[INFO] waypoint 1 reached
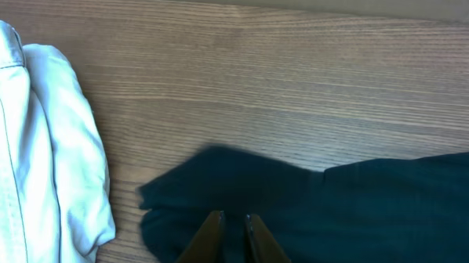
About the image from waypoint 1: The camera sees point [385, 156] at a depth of 26.3 centimeters.
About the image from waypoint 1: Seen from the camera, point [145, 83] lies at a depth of 32.0 centimeters.
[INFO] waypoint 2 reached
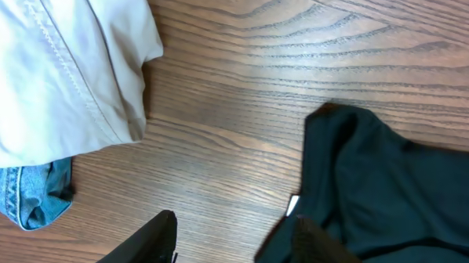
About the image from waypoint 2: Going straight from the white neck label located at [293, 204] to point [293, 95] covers 11.1 centimeters.
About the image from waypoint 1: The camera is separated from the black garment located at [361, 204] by 24.1 centimeters.
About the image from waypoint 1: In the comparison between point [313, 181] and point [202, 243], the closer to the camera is point [202, 243].
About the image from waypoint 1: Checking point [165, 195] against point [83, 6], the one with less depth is point [165, 195].
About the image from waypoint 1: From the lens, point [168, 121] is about 29.5 centimeters away.
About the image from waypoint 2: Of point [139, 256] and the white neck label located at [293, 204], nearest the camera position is point [139, 256].
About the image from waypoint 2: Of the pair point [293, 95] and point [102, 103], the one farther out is point [293, 95].
